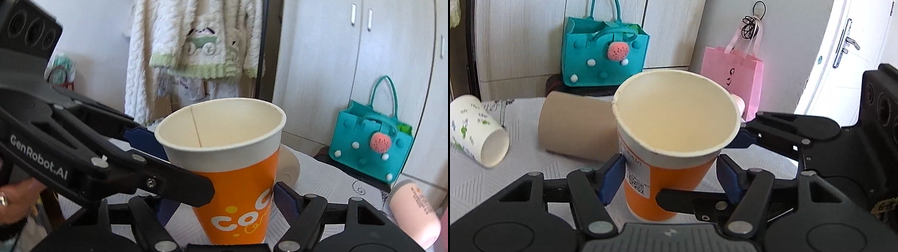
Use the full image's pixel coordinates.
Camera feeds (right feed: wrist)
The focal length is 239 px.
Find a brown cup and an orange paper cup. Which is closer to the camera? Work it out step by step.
Brown cup: pixel (576, 126), depth: about 25.6 cm
Orange paper cup: pixel (666, 161), depth: about 12.6 cm
Depths: 12.6 < 25.6
Closer: orange paper cup
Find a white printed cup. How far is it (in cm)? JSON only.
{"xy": [475, 131], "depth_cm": 20.1}
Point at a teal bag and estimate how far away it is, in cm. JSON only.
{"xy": [604, 53], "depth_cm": 75.4}
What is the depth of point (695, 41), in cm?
125.3
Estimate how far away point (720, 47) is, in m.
1.08
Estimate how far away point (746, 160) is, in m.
0.37
